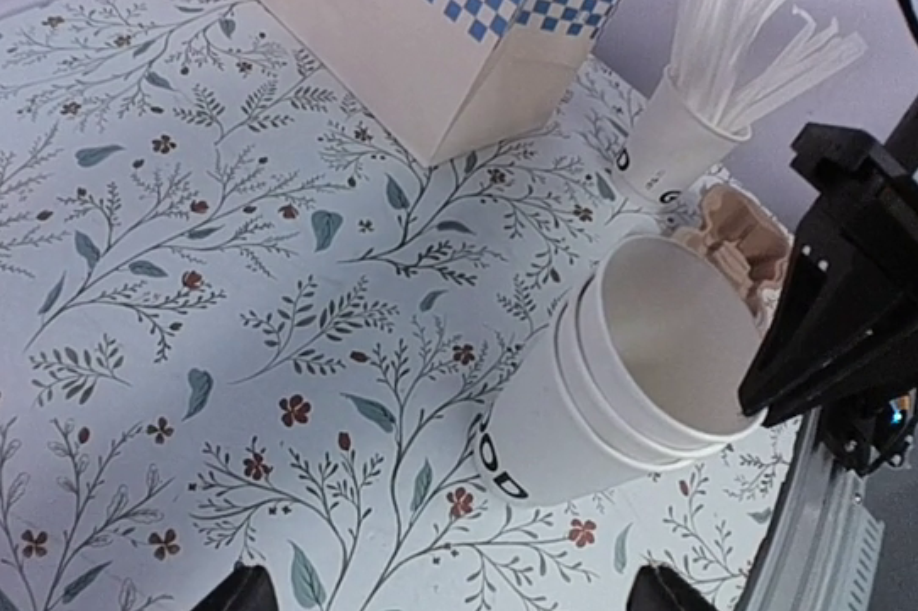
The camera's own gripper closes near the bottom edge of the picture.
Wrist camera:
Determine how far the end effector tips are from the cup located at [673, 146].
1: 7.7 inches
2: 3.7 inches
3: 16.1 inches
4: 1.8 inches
3
